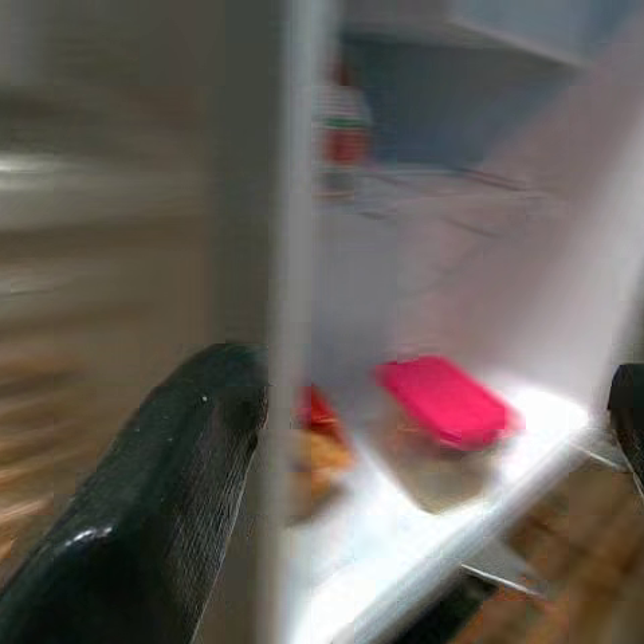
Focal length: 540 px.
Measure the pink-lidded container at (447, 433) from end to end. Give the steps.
True size ≈ 10.7 cm
Edges: (441, 357), (454, 505)
Apparent size = √((454 - 441)² + (505 - 357)²) = 149 px
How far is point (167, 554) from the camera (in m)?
0.062
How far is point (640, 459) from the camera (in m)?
0.091
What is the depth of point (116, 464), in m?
0.062
